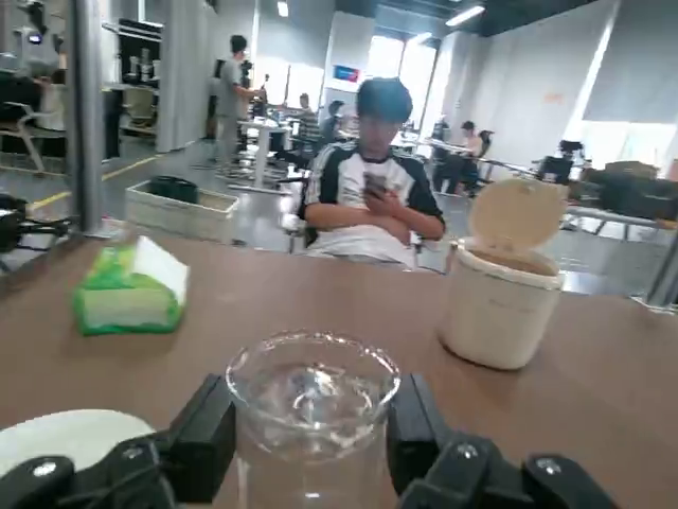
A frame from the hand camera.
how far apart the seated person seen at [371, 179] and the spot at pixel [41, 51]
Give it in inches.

About 192.4 in.

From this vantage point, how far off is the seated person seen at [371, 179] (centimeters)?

Depth: 132.1 cm.

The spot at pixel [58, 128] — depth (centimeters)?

Roughly 374.4 cm from the viewpoint.

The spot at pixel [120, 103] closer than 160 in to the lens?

No

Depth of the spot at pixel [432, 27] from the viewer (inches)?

Looks like 234.4 in.

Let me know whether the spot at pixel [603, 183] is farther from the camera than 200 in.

No

